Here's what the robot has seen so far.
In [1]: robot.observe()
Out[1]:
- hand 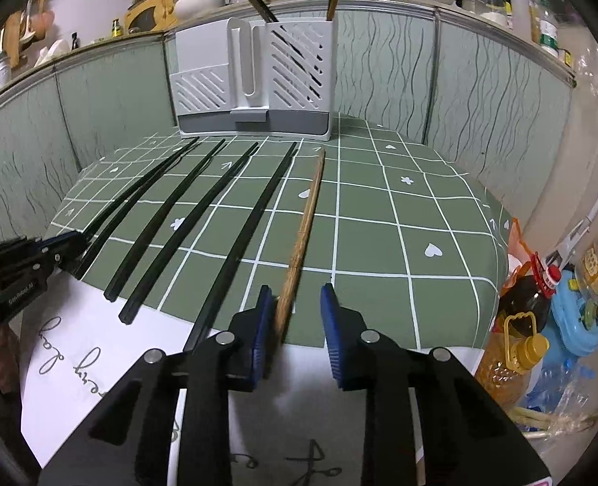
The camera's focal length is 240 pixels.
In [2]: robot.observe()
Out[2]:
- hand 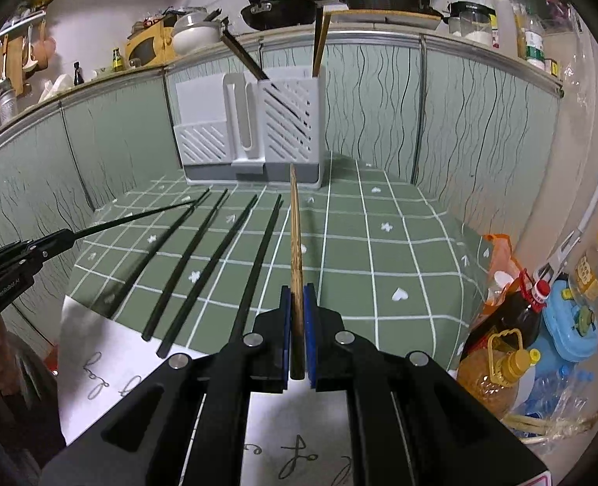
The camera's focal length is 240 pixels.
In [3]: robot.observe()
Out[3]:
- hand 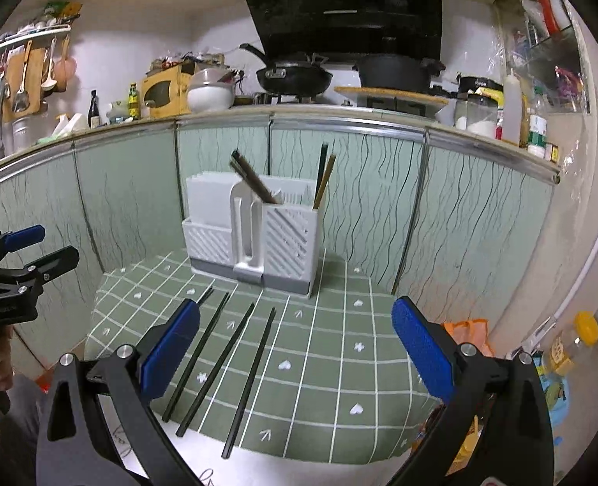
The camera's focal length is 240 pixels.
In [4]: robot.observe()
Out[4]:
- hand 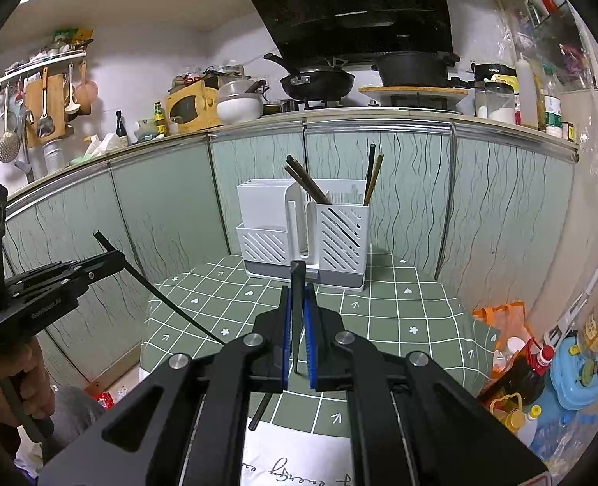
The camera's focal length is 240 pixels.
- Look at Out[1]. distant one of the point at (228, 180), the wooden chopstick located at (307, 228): point at (228, 180)
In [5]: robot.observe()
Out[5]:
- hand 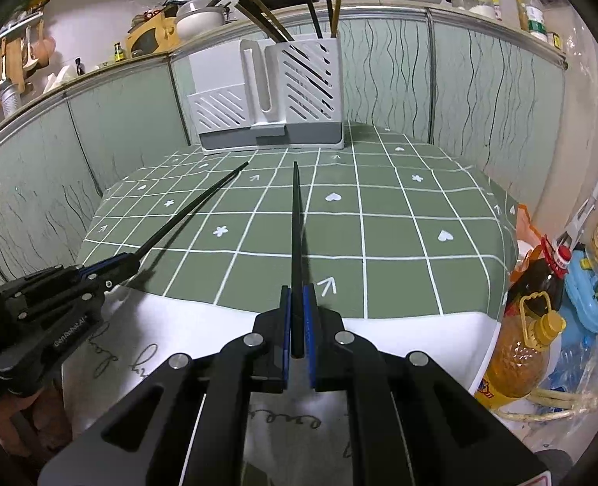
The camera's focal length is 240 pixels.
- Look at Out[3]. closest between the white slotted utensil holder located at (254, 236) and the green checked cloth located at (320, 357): green checked cloth
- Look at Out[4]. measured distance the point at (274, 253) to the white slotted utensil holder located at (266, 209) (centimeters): 8
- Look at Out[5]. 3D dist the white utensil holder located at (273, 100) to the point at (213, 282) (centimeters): 27
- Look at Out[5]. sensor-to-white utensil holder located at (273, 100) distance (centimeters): 30
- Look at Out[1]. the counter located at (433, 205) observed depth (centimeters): 19
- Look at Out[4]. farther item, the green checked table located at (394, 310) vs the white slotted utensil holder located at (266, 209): white slotted utensil holder
